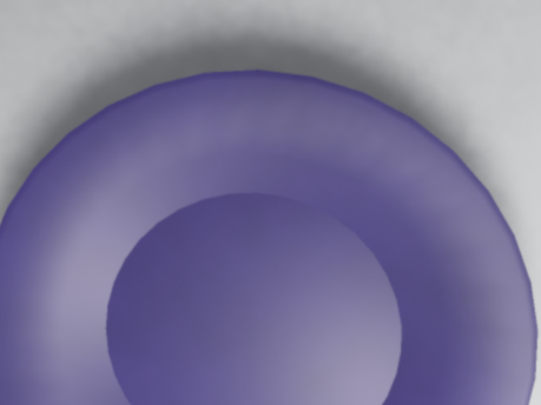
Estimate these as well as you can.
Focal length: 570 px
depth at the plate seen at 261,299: 23 cm
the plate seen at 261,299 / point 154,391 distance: 6 cm
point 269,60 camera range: 22 cm
